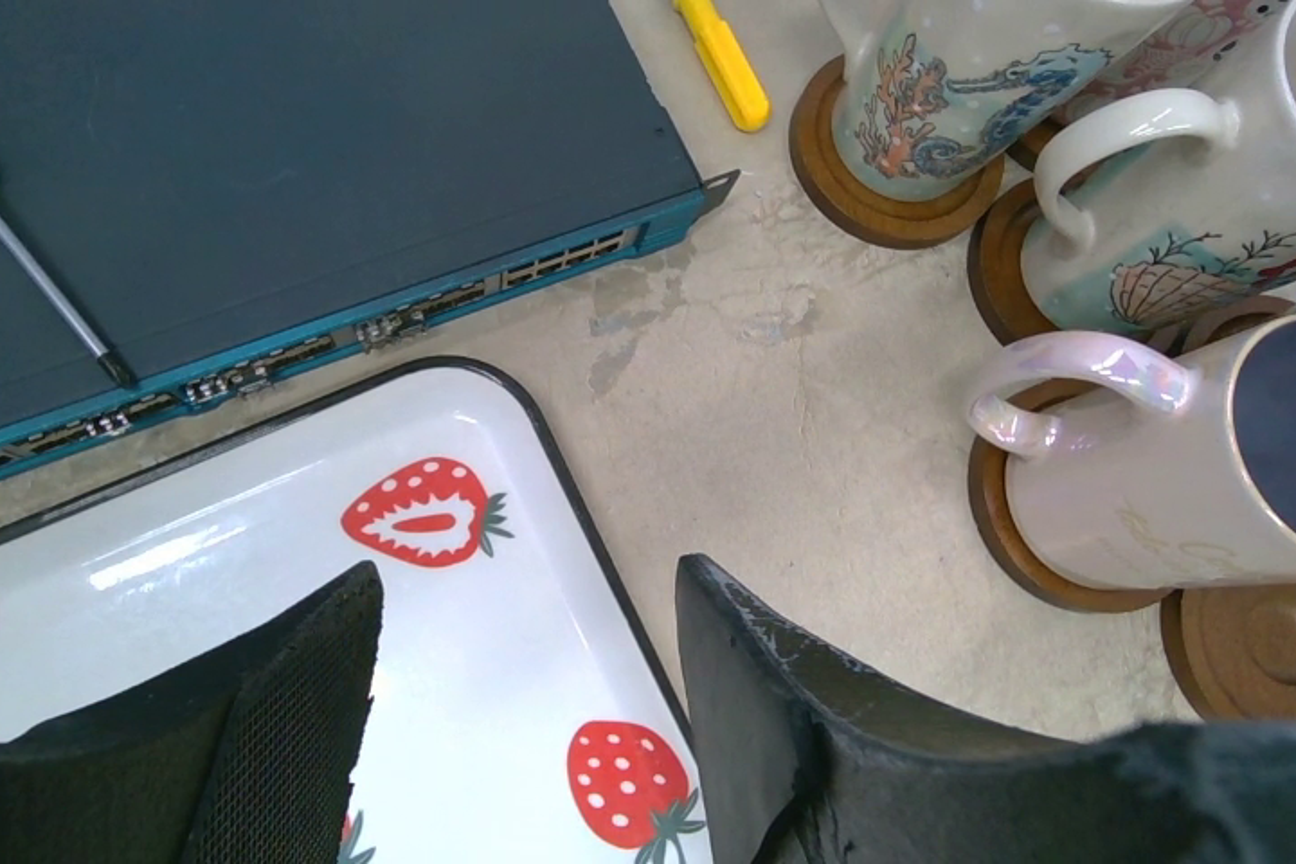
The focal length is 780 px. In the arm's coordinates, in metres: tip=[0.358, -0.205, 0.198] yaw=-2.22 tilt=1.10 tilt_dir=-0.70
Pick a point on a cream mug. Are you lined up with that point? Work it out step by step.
Cream mug: at (1165, 485)
Where the gripper would land if it went straight down: (511, 615)
Error right in the picture: about 0.223 m
Error up in the picture: about 0.041 m
Picture right, in the arm's axes = (cos(yaw), sin(yaw)) = (cos(-2.22), sin(-2.22)) = (-0.605, -0.797)
Picture up, in the arm's axes = (-sin(yaw), cos(yaw)) = (0.797, -0.605)
Move = error right * picture right + error up * picture up = 0.223 * (-0.605, -0.797) + 0.041 * (0.797, -0.605) = (-0.102, -0.203) m
Target = tip + move = (0.358, -0.205) + (-0.102, -0.203) = (0.256, -0.408) m
Distance to move = sqrt((-0.102)^2 + (-0.203)^2) = 0.227 m
Lined up (within 0.02 m)? 0.227 >= 0.02, so no
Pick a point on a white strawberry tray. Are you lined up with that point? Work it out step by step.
White strawberry tray: at (522, 765)
Where the gripper would land if it went straight down: (511, 615)
Error right in the picture: about 0.006 m
Error up in the picture: about -0.058 m
Picture right, in the arm's axes = (cos(yaw), sin(yaw)) = (cos(-2.22), sin(-2.22)) = (-0.605, -0.797)
Picture up, in the arm's axes = (-sin(yaw), cos(yaw)) = (0.797, -0.605)
Move = error right * picture right + error up * picture up = 0.006 * (-0.605, -0.797) + (-0.058) * (0.797, -0.605) = (-0.050, 0.030) m
Target = tip + move = (0.358, -0.205) + (-0.050, 0.030) = (0.308, -0.175) m
Distance to move = sqrt((-0.050)^2 + 0.030^2) = 0.058 m
Lined up (within 0.02 m)? 0.058 >= 0.02, so no
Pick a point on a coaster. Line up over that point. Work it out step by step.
Coaster: at (890, 224)
Where the gripper would land if it went straight down: (511, 615)
Error right in the picture: about 0.178 m
Error up in the picture: about 0.185 m
Picture right, in the arm's axes = (cos(yaw), sin(yaw)) = (cos(-2.22), sin(-2.22)) = (-0.605, -0.797)
Picture up, in the arm's axes = (-sin(yaw), cos(yaw)) = (0.797, -0.605)
Move = error right * picture right + error up * picture up = 0.178 * (-0.605, -0.797) + 0.185 * (0.797, -0.605) = (0.040, -0.254) m
Target = tip + move = (0.358, -0.205) + (0.040, -0.254) = (0.398, -0.459) m
Distance to move = sqrt(0.040^2 + (-0.254)^2) = 0.257 m
Already lined up (within 0.02 m)? 0.257 >= 0.02, so no
